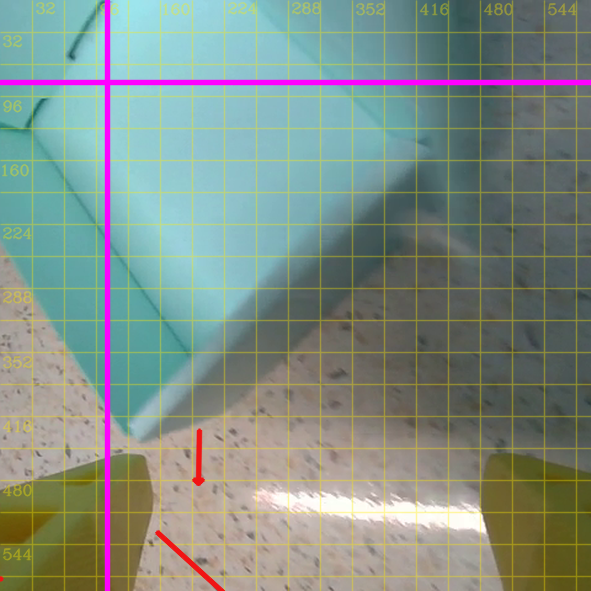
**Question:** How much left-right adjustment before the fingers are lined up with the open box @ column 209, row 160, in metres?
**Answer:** Left 0.035m.

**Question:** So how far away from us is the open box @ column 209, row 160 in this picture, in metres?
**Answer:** 0.163m.

